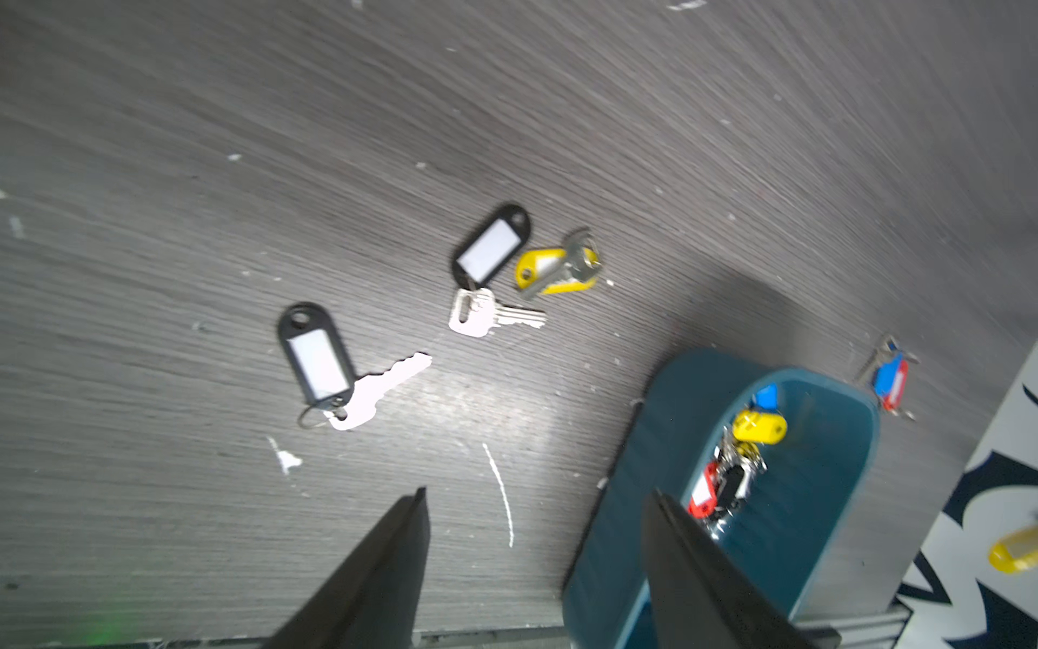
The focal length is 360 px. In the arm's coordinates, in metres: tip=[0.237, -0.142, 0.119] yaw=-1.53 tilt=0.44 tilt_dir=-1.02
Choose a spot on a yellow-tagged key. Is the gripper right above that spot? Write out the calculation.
Yellow-tagged key: at (538, 262)
Going straight down, the gripper lands at: (448, 365)
Offset right in the image ≈ 0.050 m
Offset up in the image ≈ 0.048 m
Image right, in the arm's axes = (cos(yaw), sin(yaw)) = (cos(-1.53), sin(-1.53)) = (0.041, -0.999)
Image up, in the arm's axes = (-sin(yaw), cos(yaw)) = (0.999, 0.041)
Move = offset right × image right + offset up × image up = 0.050 × (0.041, -0.999) + 0.048 × (0.999, 0.041) = (0.050, -0.048) m
Goal = tip + move = (0.237, -0.142) + (0.050, -0.048) = (0.287, -0.190) m
Distance to move = √(0.050² + (-0.048)²) = 0.069 m
Lined up (within 0.02 m)? 0.069 ≥ 0.02, so no
